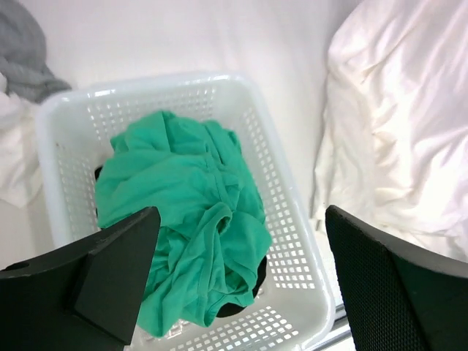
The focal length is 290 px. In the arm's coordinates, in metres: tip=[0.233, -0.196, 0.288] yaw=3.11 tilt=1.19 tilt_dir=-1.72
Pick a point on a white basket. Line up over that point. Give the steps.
White basket: pixel (291, 314)
Spot straight below the gripper: (202, 235)
Error right in the image ≈ 0.131 m
Error up in the image ≈ -0.086 m
Image right, in the arm's axes = (cos(yaw), sin(yaw)) = (cos(3.11), sin(3.11)) = (-1.000, 0.032)
Image up, in the arm's axes = (-sin(yaw), cos(yaw)) = (-0.032, -1.000)
Move = error right × image right + error up × image up = 0.131 × (-1.000, 0.032) + (-0.086) × (-0.032, -1.000) = (-0.128, 0.090) m
Goal = tip + move = (0.233, -0.196) + (-0.128, 0.090) = (0.105, -0.106) m
Length of the move = √((-0.128)² + 0.090²) = 0.156 m
Already lined up (within 0.02 m)? 0.156 ≥ 0.02, so no
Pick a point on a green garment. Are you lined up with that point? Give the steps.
Green garment: pixel (178, 164)
Spot straight below the gripper: (202, 235)
Error right in the image ≈ -0.026 m
Error up in the image ≈ 0.073 m
Image right, in the arm's axes = (cos(yaw), sin(yaw)) = (cos(3.11), sin(3.11)) = (-1.000, 0.032)
Image up, in the arm's axes = (-sin(yaw), cos(yaw)) = (-0.032, -1.000)
Move = error right × image right + error up × image up = -0.026 × (-1.000, 0.032) + 0.073 × (-0.032, -1.000) = (0.024, -0.074) m
Goal = tip + move = (0.233, -0.196) + (0.024, -0.074) = (0.257, -0.270) m
Length of the move = √(0.024² + (-0.074)²) = 0.078 m
Lined up (within 0.02 m)? 0.078 ≥ 0.02, so no
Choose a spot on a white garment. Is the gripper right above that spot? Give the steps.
White garment: pixel (20, 172)
Spot straight below the gripper: (202, 235)
Error right in the image ≈ -0.212 m
Error up in the image ≈ 0.080 m
Image right, in the arm's axes = (cos(yaw), sin(yaw)) = (cos(3.11), sin(3.11)) = (-1.000, 0.032)
Image up, in the arm's axes = (-sin(yaw), cos(yaw)) = (-0.032, -1.000)
Move = error right × image right + error up × image up = -0.212 × (-1.000, 0.032) + 0.080 × (-0.032, -1.000) = (0.209, -0.087) m
Goal = tip + move = (0.233, -0.196) + (0.209, -0.087) = (0.442, -0.283) m
Length of the move = √(0.209² + (-0.087)²) = 0.226 m
Lined up (within 0.02 m)? 0.226 ≥ 0.02, so no
